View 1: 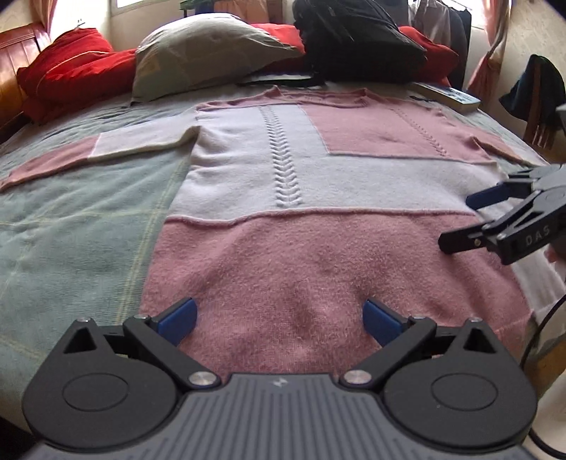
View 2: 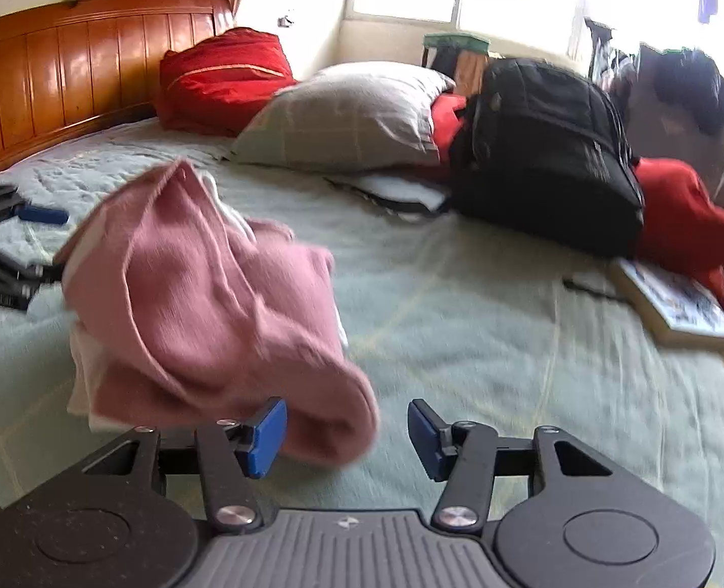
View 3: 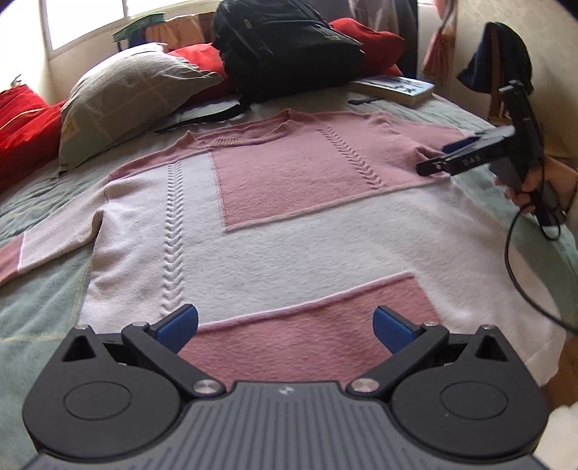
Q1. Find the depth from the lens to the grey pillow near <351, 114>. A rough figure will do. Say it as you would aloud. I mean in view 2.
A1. Sixty-nine centimetres

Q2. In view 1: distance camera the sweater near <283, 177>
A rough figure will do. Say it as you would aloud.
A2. Twenty-five centimetres

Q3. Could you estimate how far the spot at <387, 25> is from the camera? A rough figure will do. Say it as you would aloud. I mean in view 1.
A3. Fifty-two centimetres

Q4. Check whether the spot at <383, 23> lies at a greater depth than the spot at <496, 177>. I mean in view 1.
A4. Yes

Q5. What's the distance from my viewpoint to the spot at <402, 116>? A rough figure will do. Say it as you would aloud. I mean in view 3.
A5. Forty-nine centimetres

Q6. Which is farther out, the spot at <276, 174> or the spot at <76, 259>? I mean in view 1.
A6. The spot at <276, 174>

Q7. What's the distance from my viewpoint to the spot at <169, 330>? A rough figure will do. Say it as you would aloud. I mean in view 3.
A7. Eleven centimetres

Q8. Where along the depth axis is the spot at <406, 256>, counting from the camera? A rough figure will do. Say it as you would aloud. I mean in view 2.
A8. Forty-seven centimetres

